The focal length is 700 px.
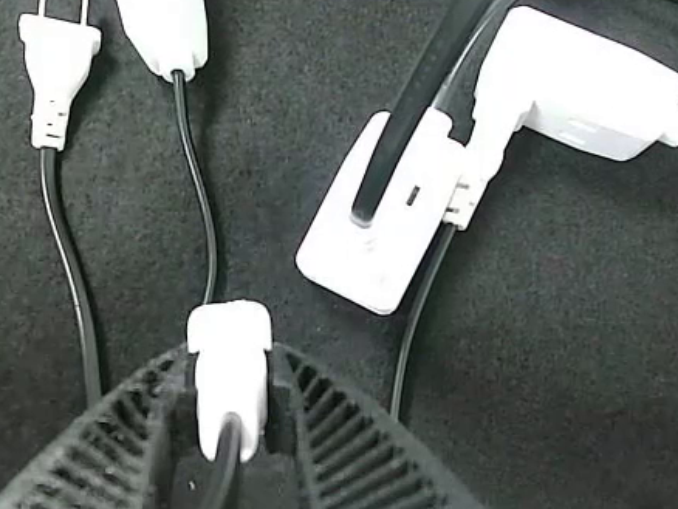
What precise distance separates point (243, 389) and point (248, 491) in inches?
2.71

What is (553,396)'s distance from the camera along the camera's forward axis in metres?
0.19

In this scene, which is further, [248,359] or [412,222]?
[412,222]

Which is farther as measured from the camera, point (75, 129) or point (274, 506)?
point (75, 129)

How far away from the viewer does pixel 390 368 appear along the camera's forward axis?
0.19 meters

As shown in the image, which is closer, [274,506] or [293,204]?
[274,506]

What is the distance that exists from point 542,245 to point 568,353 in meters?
0.03

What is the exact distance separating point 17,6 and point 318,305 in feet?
0.47

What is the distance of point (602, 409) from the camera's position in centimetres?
18.9

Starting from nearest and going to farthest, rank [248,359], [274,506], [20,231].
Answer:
[248,359] < [274,506] < [20,231]

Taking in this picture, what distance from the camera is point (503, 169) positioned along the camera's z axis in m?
0.21

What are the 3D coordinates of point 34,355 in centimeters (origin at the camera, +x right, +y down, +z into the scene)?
(-8.7, 2.9, 19.5)

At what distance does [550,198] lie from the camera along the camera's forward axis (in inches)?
8.13

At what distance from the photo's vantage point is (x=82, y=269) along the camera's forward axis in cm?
20.3

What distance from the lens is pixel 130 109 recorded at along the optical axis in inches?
8.58

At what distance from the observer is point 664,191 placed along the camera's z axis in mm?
207

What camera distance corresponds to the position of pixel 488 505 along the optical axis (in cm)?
18.3

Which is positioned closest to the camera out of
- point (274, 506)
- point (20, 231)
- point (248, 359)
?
point (248, 359)

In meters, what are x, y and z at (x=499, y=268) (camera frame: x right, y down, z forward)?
(0.045, 0.004, 0.201)

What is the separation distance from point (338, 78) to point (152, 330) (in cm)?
9.5

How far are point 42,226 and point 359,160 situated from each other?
9.9cm

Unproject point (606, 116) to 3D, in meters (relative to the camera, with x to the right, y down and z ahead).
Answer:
(0.068, -0.035, 0.189)

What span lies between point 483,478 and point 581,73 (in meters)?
0.11
